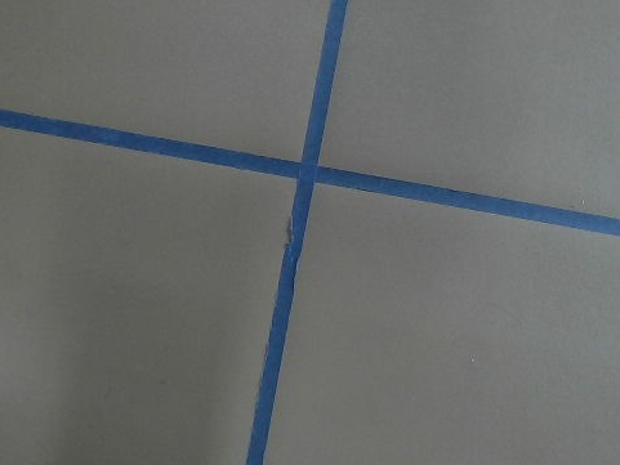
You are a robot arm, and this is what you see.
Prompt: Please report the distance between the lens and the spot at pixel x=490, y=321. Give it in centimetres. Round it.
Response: 36 cm

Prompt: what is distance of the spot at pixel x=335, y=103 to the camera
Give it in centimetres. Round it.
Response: 36 cm

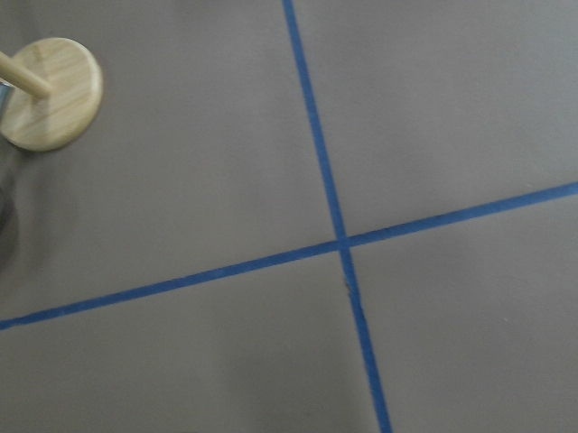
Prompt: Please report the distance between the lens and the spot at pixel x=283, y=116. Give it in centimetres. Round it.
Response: 41 cm

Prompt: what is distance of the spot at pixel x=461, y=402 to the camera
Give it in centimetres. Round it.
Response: 34 cm

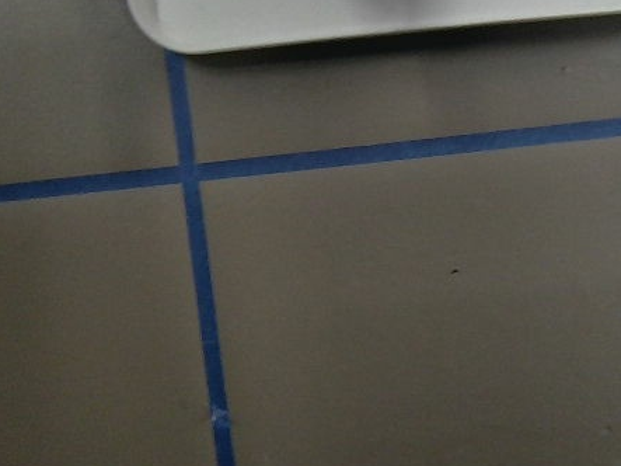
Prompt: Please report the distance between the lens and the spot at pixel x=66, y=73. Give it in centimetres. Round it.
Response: 36 cm

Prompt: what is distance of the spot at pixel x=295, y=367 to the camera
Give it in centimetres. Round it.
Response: 36 cm

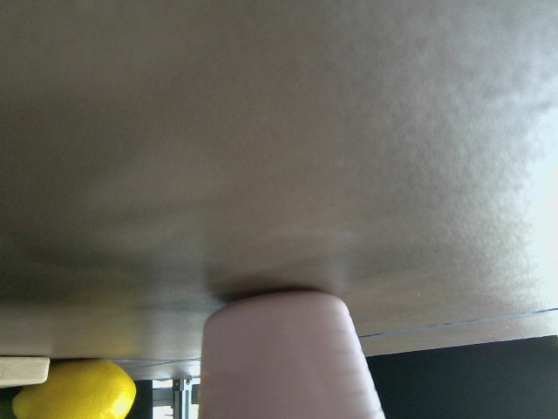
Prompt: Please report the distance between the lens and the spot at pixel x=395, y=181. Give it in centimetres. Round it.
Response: 7 cm

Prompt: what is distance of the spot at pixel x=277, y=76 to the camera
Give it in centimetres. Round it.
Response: 4 cm

